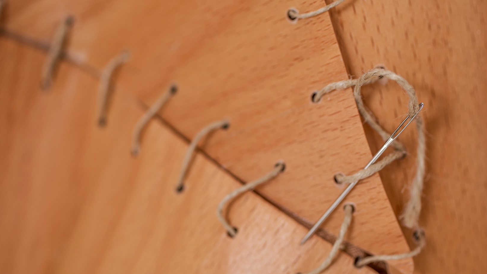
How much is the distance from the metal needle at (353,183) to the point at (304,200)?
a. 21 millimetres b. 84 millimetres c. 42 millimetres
a
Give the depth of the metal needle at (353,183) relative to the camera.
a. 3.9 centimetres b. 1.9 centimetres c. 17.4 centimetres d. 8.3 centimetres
c
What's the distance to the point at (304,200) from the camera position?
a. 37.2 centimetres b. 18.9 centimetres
b
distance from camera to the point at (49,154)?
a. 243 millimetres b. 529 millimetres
a
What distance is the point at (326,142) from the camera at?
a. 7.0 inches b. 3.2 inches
a
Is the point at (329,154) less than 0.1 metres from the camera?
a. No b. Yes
a
